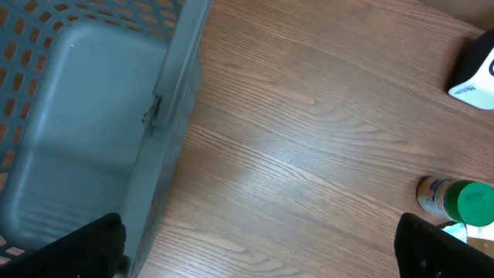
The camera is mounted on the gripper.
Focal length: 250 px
Prompt: Does the part of the basket seen at <100, 61> lie within pixel columns 0 to width / 2?
Response: yes

Prompt: To shove the basket seen at <100, 61> toward the middle of the image, which side of it do you press on, right or left?
Response: left

